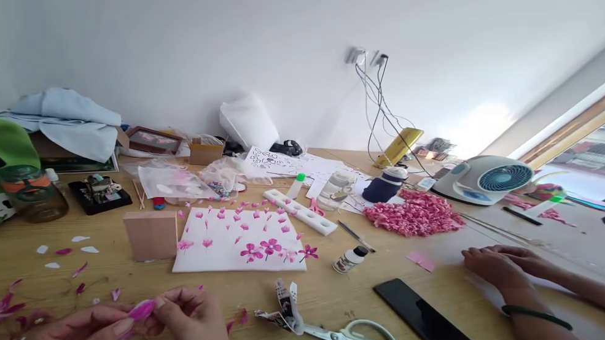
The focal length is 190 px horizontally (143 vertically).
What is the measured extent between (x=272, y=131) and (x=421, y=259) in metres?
0.91

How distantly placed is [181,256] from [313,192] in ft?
1.81

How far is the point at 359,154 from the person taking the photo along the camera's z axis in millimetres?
1642

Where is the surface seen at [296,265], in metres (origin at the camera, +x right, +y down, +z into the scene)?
(-0.012, 0.263, 0.394)

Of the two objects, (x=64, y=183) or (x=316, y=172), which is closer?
(x=64, y=183)

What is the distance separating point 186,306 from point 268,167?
0.71 meters

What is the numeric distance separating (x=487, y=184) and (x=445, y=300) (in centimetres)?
83.6

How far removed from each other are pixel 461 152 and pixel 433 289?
2.00m

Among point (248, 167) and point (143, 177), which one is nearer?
point (143, 177)

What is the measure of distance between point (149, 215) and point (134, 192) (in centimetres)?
33.4

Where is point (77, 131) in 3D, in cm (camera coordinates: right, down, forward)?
(-57.9, -14.2, 37.6)

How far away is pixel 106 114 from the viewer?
0.50m

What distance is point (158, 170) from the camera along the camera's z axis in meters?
0.53

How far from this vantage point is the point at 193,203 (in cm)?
47.3

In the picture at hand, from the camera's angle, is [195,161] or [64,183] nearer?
[64,183]

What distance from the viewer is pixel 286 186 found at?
2.515 feet

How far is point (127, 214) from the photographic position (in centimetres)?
23.6

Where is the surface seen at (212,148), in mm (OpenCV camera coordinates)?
(-364, -119, 734)

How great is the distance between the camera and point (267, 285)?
1.120ft

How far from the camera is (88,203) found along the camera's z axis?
1.186 ft

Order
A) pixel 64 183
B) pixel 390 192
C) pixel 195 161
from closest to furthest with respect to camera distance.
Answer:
pixel 64 183 → pixel 195 161 → pixel 390 192

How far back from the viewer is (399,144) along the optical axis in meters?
1.31

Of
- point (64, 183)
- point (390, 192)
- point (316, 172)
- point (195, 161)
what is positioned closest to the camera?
point (64, 183)
